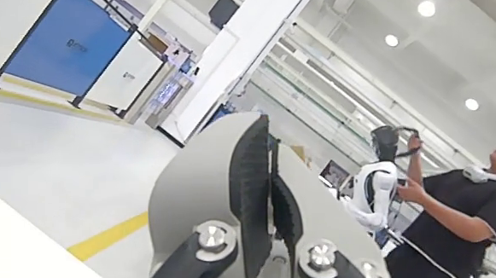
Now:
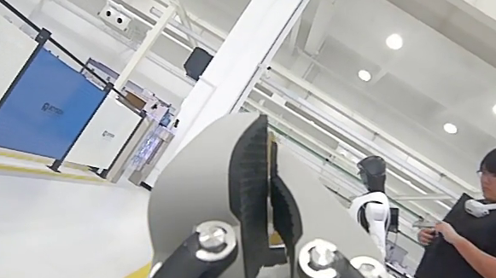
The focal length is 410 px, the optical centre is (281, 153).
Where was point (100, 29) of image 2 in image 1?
out of view
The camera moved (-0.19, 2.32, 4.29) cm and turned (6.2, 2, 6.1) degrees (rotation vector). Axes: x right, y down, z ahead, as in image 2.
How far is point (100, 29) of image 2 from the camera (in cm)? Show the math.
Same point in image 1: out of view, so can't triangulate
Depth ~ 715.2 cm
